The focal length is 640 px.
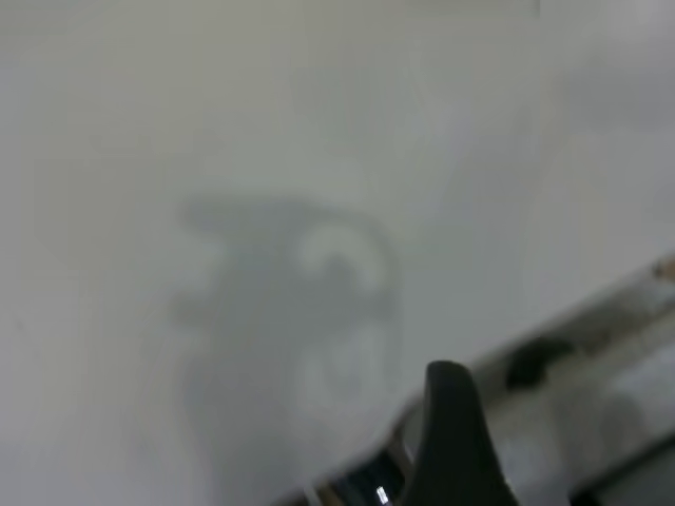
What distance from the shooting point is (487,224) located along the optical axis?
0.54 metres

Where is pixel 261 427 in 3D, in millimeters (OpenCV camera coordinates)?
(-69, 138, 535)

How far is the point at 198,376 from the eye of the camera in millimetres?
529

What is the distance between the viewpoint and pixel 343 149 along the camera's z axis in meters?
0.53

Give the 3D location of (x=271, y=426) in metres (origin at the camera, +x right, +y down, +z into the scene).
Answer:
(-0.060, 0.137, 0.535)

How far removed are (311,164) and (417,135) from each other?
0.09 metres

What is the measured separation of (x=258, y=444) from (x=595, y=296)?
1.008 ft

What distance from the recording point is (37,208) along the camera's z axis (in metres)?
0.51

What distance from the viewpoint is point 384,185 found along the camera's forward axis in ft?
1.74

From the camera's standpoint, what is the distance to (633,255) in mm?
548

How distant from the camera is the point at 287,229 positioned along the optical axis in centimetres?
52.7

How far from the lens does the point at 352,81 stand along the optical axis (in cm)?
52.4

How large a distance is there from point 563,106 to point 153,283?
0.36m

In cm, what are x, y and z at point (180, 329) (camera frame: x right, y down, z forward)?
(-13.3, 5.6, 52.5)

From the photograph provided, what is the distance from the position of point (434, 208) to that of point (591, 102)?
0.510ft

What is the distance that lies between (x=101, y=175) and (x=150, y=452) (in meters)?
0.23

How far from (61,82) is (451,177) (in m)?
0.32

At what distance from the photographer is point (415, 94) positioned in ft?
1.73
